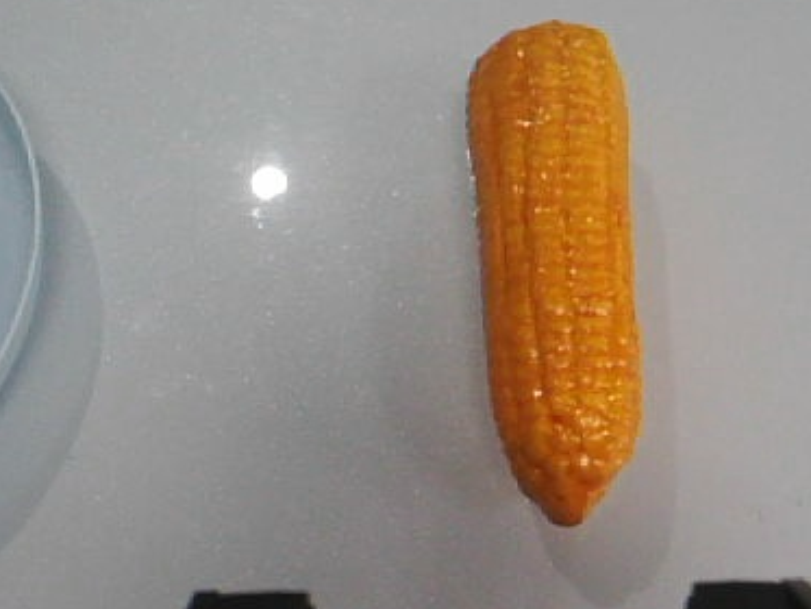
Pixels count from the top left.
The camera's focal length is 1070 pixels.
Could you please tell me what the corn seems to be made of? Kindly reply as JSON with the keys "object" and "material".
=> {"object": "corn", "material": "plastic"}
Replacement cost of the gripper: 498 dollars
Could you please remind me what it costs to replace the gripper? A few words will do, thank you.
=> It costs 498 dollars
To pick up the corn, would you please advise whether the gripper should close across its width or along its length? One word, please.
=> Width
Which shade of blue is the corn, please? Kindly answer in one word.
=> Orange
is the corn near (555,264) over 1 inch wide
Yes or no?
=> yes
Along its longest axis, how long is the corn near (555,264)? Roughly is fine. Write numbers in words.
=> five inches
